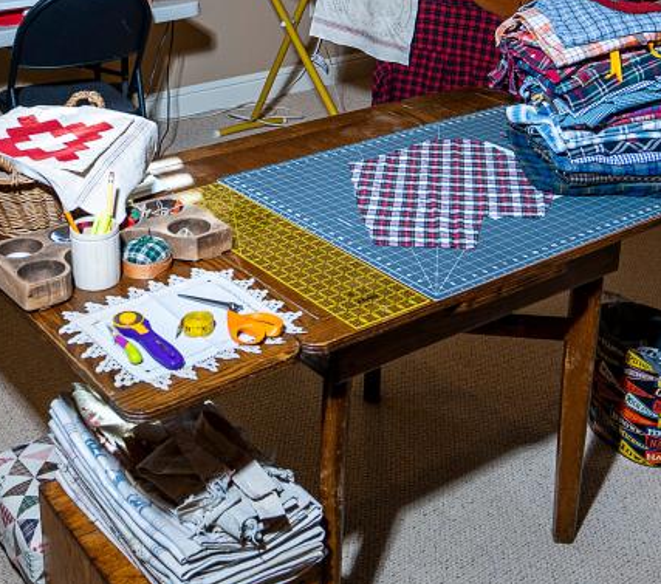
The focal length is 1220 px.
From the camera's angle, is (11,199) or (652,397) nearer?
(11,199)

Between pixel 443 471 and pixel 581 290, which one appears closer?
pixel 581 290

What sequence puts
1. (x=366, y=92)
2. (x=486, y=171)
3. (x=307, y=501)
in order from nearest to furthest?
(x=307, y=501) → (x=486, y=171) → (x=366, y=92)

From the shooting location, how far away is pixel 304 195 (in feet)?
7.11

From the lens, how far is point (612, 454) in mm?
2769

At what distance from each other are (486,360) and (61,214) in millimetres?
1446

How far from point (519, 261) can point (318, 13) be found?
7.65 ft

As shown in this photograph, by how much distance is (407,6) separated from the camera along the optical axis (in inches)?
148

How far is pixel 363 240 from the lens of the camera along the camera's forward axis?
6.53 feet

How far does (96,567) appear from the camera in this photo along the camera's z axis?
1921 millimetres

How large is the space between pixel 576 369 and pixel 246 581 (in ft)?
2.55

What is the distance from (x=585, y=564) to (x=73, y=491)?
1022mm

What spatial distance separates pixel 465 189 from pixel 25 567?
1054 mm

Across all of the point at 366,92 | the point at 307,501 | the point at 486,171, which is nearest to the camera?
the point at 307,501

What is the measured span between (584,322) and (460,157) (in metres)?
0.39

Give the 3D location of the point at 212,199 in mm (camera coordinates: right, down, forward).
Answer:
(-207, -165, 2158)

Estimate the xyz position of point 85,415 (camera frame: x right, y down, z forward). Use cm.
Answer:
(-39, 19, 197)

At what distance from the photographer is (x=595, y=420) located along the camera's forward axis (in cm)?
280

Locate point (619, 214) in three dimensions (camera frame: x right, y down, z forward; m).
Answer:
(0.50, -0.13, 2.07)

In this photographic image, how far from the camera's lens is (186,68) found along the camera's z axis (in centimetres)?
489

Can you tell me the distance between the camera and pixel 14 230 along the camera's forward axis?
77.3 inches

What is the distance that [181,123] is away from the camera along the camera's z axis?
191 inches

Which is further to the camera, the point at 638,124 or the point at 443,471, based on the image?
the point at 443,471
